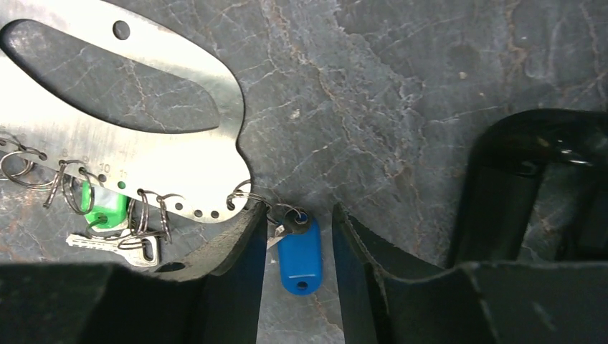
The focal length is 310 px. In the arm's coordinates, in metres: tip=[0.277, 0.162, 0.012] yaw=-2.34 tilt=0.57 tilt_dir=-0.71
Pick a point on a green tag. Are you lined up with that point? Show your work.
Green tag: at (110, 201)
Going straight down, the gripper lands at: (299, 202)
Error right in the picture ~ -0.097 m
Error up in the picture ~ -0.001 m
Picture right, in the arm's axes = (cos(yaw), sin(yaw)) = (cos(-2.34), sin(-2.34)) = (-0.696, -0.718)
Picture up, in the arm's axes = (-sin(yaw), cos(yaw)) = (0.718, -0.696)
Move = error right * picture right + error up * picture up = -0.097 * (-0.696, -0.718) + (-0.001) * (0.718, -0.696) = (0.067, 0.070) m
Goal = tip + move = (0.277, 0.162) + (0.067, 0.070) = (0.344, 0.232) m
Length of the move = sqrt(0.067**2 + 0.070**2) = 0.097 m
Lined up (within 0.02 m)? 0.097 >= 0.02, so no
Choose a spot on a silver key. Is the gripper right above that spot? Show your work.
Silver key: at (77, 240)
Going straight down, the gripper lands at: (299, 202)
Error right in the picture ~ -0.126 m
Error up in the picture ~ -0.027 m
Picture right, in the arm's axes = (cos(yaw), sin(yaw)) = (cos(-2.34), sin(-2.34)) = (-0.696, -0.718)
Picture up, in the arm's axes = (-sin(yaw), cos(yaw)) = (0.718, -0.696)
Move = error right * picture right + error up * picture up = -0.126 * (-0.696, -0.718) + (-0.027) * (0.718, -0.696) = (0.068, 0.109) m
Goal = tip + move = (0.277, 0.162) + (0.068, 0.109) = (0.345, 0.271) m
Length of the move = sqrt(0.068**2 + 0.109**2) = 0.128 m
Lined up (within 0.02 m)? 0.128 >= 0.02, so no
